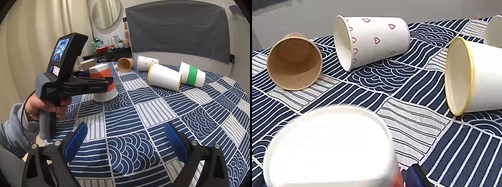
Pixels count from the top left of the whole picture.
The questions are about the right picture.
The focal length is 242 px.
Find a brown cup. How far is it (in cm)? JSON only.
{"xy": [294, 63], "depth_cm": 32.2}
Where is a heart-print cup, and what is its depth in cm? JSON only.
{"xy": [369, 40], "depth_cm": 28.8}
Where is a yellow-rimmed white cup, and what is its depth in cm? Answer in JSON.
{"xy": [490, 83], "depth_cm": 17.5}
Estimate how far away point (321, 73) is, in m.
0.34
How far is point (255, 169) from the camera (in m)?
0.21
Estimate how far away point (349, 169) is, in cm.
8.3
